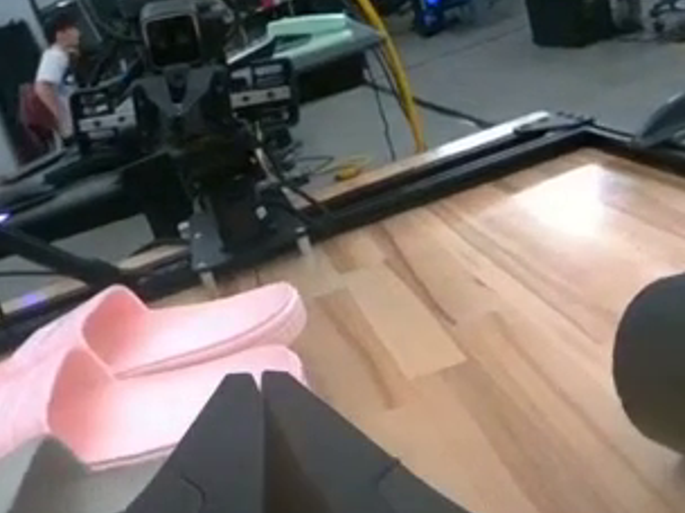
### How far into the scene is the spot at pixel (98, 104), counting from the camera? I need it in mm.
It's roughly 590 millimeters from the lens.

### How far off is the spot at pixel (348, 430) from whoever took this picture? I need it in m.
I'd estimate 0.086 meters.

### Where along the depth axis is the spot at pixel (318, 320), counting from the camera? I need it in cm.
61.8 centimeters or so.

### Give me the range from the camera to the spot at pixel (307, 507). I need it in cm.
7.6 centimeters or so.

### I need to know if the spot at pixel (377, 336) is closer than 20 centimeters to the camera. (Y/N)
N

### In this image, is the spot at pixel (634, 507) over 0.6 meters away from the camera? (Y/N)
N

